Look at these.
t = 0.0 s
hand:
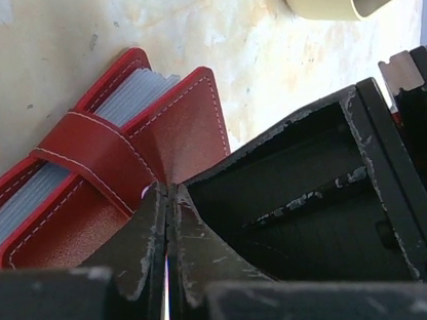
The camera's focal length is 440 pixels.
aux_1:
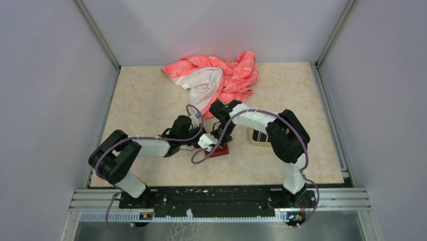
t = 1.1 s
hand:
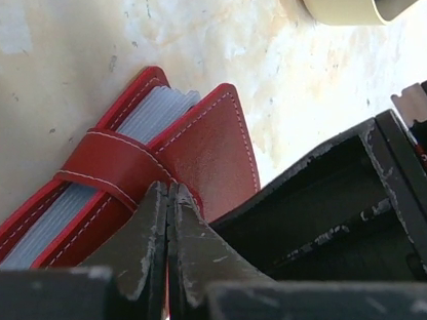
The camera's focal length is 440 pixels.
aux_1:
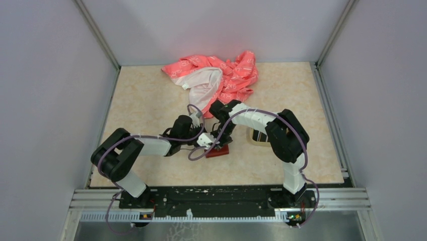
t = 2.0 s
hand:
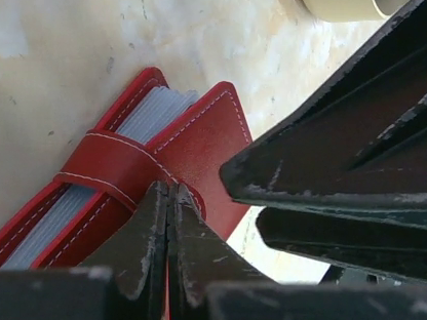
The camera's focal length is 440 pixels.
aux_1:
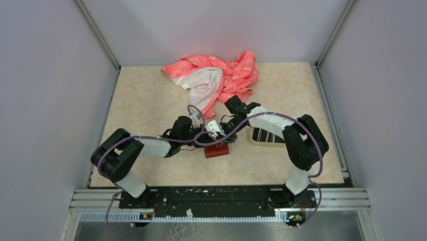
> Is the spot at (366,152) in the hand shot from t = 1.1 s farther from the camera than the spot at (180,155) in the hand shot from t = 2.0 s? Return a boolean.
False
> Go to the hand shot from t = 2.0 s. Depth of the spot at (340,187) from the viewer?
11.1 centimetres.
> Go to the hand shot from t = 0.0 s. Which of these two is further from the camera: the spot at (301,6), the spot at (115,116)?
The spot at (301,6).
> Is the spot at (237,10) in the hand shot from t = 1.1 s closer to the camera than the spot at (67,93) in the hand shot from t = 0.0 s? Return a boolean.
False
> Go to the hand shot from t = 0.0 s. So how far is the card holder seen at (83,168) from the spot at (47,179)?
1.3 centimetres.
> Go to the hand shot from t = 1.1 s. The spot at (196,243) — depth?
9.4 centimetres.
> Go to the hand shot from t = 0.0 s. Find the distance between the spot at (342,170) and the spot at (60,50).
9.9 centimetres.
